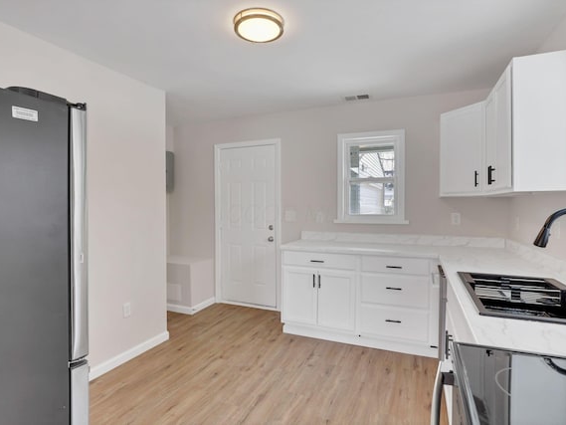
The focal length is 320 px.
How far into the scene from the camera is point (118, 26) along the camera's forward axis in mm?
1999

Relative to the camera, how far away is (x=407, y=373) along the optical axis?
8.18 feet

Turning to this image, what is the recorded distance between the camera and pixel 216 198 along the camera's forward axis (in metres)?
4.27

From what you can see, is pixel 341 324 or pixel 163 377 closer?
pixel 163 377

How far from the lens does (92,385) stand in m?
2.37

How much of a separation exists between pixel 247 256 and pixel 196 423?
2296mm

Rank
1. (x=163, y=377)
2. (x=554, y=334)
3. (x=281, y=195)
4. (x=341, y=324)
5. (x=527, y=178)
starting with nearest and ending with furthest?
(x=554, y=334) → (x=527, y=178) → (x=163, y=377) → (x=341, y=324) → (x=281, y=195)

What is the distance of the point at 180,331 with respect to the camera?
3324mm

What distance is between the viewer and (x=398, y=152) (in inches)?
133

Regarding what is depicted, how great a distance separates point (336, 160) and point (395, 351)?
2.02 m

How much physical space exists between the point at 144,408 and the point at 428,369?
2092 millimetres

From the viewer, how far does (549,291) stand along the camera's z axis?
1534 mm

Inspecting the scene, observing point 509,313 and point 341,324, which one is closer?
point 509,313

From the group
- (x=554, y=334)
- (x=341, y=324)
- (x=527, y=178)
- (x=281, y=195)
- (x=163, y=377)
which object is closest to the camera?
(x=554, y=334)

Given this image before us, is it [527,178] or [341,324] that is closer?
[527,178]

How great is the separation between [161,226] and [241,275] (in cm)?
139

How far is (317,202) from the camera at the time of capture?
3.74 m

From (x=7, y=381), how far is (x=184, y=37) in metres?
2.01

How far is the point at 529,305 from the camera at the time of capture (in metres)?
1.44

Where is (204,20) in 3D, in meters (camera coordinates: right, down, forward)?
(-0.47, -1.14, 1.93)

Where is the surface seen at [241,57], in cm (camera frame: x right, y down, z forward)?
(-31, -117, 243)

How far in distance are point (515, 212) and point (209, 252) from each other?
11.3 feet

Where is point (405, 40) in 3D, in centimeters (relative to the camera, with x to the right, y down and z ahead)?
(82, -115, 215)
